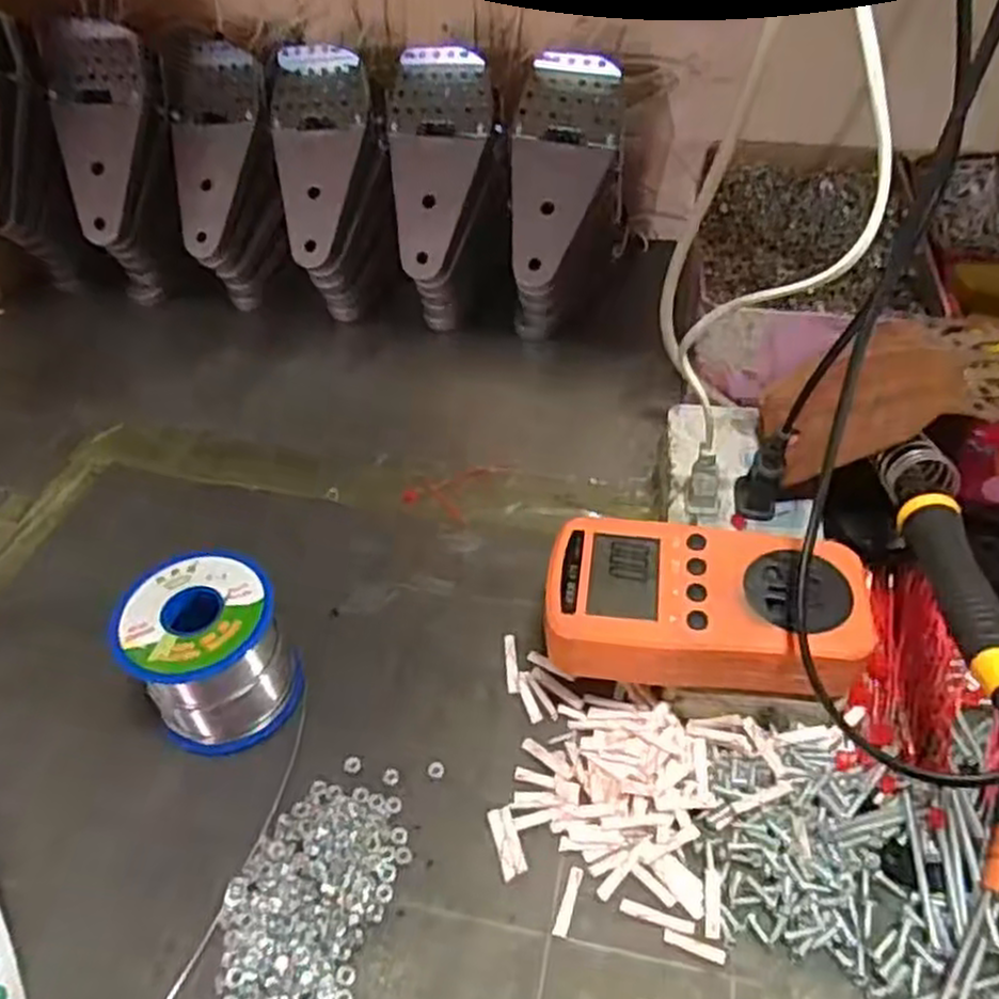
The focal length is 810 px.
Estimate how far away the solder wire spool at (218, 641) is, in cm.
36.1
